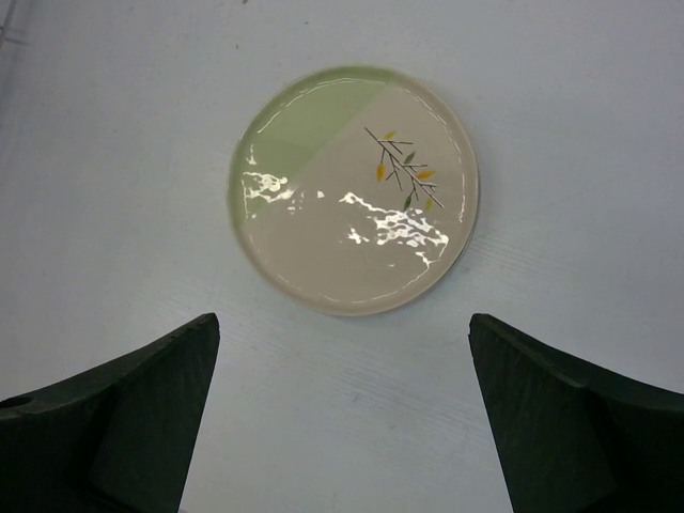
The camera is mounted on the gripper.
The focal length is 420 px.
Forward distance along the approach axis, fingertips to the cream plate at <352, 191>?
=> 21.5cm
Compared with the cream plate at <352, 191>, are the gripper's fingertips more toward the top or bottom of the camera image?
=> bottom
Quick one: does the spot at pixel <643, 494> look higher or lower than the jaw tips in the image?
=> lower
